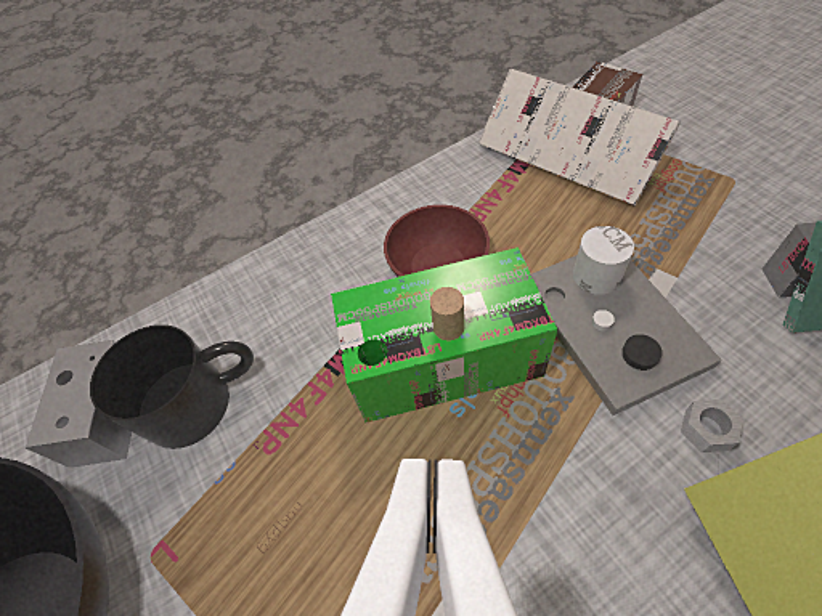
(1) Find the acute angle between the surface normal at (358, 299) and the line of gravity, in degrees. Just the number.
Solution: 0
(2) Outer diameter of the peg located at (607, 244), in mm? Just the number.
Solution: 40
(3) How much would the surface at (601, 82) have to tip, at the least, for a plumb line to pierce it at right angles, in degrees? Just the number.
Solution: 0
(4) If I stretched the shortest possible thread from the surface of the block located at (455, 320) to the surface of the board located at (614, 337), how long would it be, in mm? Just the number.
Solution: 15
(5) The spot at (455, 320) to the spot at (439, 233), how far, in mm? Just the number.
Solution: 178
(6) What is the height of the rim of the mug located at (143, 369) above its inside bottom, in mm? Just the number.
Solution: 59
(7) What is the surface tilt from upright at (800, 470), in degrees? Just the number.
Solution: 43
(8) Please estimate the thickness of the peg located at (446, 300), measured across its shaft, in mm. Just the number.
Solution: 22
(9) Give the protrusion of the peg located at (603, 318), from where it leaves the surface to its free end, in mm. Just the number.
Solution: 7
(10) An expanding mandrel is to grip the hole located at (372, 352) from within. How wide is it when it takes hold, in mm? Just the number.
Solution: 21
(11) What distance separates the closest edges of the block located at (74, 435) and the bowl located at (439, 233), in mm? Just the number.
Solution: 230
